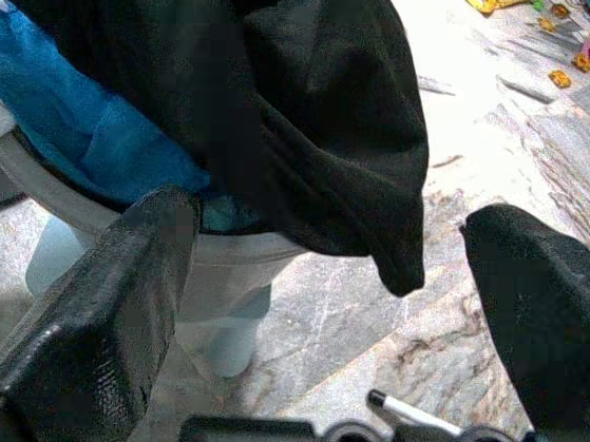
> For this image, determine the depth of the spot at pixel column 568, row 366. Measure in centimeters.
Somewhere near 7.0 centimeters.
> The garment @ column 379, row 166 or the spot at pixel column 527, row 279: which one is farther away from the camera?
My answer is the garment @ column 379, row 166.
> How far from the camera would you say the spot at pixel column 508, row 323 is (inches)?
I'd say 3.4 inches.
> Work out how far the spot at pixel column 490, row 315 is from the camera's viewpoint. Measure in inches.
3.8 inches from the camera.
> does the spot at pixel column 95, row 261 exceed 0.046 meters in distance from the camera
Yes.
